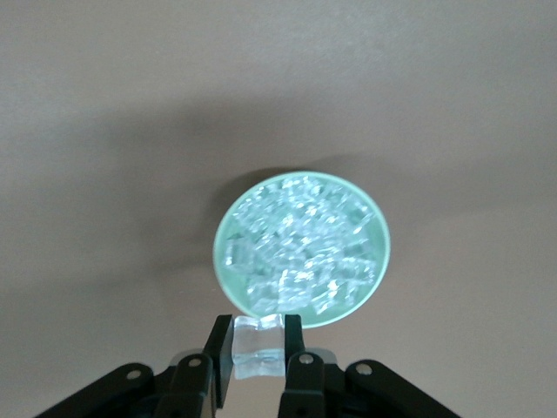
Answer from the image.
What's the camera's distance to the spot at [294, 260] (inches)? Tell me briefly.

The spot at [294, 260] appears at a camera distance of 10.7in.

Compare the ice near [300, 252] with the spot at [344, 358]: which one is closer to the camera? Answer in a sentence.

For the ice near [300, 252] versus the spot at [344, 358], closer to the camera is the ice near [300, 252].

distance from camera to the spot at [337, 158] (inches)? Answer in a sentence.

The z-distance from the camera to the spot at [337, 158] is 11.2in.

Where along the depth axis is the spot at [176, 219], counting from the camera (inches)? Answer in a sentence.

The spot at [176, 219] has a depth from the camera of 11.8in.

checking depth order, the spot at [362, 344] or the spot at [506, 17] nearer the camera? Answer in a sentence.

For the spot at [362, 344] versus the spot at [506, 17], closer to the camera is the spot at [506, 17].

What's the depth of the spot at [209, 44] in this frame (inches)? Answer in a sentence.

Seen from the camera, the spot at [209, 44] lies at a depth of 9.9in.

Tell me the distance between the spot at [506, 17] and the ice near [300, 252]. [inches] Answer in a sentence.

The distance separating the spot at [506, 17] and the ice near [300, 252] is roughly 9.3in.

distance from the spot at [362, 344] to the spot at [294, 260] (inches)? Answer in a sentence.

The distance of the spot at [362, 344] from the spot at [294, 260] is about 6.0in.

